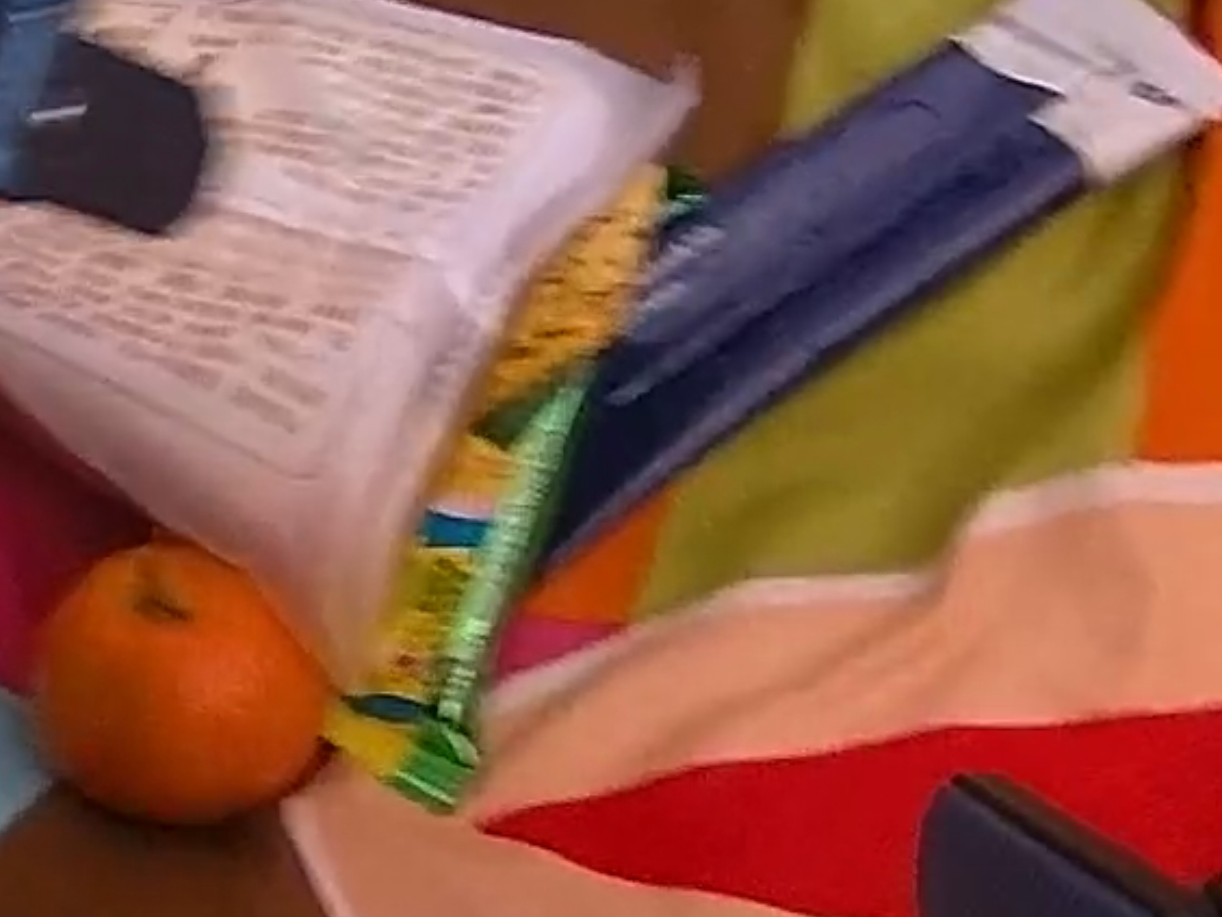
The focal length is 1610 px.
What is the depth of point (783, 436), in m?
0.243
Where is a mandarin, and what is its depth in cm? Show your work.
Pixel: (180, 683)
Edges: (43, 624), (318, 762)
Apparent span = √((318 - 43)² + (762 - 624)²) = 308 px
True span ≈ 3.7 cm
Depth = focal length × true span / apparent span = 1610 × 3.7 / 308 = 19.3 cm
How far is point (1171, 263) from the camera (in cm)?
24.2
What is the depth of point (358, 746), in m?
0.205
